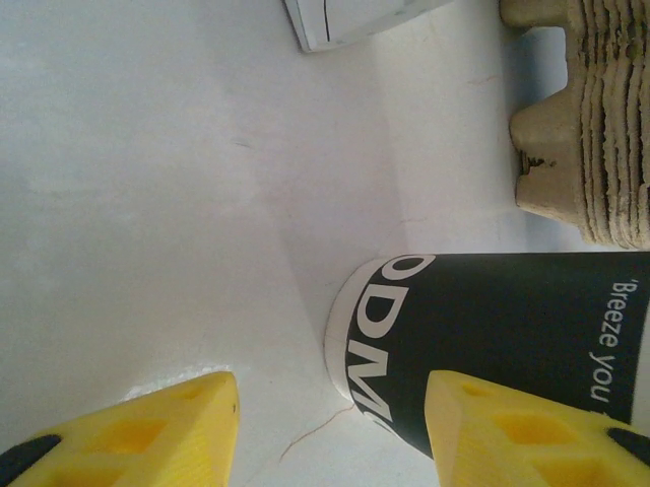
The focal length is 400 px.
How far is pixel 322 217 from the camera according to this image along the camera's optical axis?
0.14 meters

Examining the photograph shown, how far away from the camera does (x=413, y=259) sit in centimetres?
14.1

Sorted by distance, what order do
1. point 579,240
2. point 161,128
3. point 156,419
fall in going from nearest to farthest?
point 156,419 → point 161,128 → point 579,240

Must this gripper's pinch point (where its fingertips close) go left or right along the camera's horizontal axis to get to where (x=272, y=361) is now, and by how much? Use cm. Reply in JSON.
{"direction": "left", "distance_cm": 1.9}

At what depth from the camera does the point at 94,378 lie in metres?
0.09

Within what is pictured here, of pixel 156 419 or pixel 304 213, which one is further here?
pixel 304 213

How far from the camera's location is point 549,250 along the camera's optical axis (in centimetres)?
30.0

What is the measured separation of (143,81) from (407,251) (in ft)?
0.40

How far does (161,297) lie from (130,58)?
6.0 cm

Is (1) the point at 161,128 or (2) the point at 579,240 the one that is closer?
(1) the point at 161,128

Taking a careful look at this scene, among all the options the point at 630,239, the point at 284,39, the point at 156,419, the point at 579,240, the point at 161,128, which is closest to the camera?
the point at 156,419

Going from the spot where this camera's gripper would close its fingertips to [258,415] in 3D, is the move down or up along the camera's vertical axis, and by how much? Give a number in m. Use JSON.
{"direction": "down", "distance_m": 0.021}

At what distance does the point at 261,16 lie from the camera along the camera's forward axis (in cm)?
11.9

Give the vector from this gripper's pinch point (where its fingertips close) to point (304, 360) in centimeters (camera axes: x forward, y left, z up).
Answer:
(4.6, 0.9, -0.6)

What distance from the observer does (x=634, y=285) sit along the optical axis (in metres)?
0.08

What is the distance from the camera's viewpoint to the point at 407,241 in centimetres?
17.6

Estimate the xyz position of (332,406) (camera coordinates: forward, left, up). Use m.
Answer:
(0.151, -0.003, -0.062)

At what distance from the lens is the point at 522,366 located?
90mm

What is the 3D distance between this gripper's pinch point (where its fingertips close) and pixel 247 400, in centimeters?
4.3

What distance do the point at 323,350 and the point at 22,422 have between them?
0.290 ft

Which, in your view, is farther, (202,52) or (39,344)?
(202,52)

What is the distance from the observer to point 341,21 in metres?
0.12

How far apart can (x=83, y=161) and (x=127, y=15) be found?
0.04 meters

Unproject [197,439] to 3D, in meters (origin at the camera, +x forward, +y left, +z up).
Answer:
(0.068, 0.022, -0.034)

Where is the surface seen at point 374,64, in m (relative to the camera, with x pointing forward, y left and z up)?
(0.154, -0.019, 0.069)

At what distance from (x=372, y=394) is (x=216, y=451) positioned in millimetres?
59

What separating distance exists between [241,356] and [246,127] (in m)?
0.07
